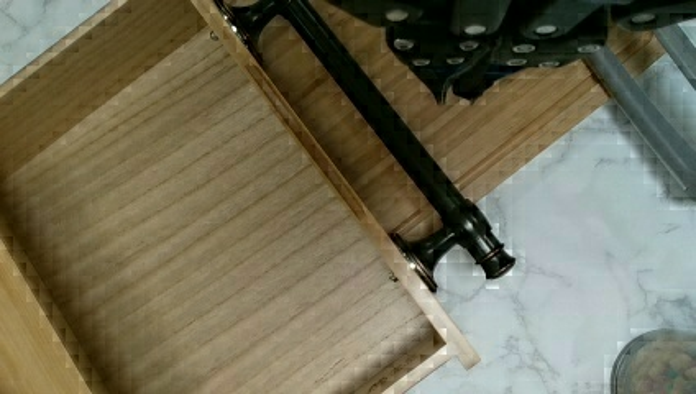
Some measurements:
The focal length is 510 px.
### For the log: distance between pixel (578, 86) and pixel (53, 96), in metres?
about 0.431 m

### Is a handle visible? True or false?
true

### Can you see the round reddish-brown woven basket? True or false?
false

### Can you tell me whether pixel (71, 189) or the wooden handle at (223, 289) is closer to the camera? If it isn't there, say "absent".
absent

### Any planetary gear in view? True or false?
false

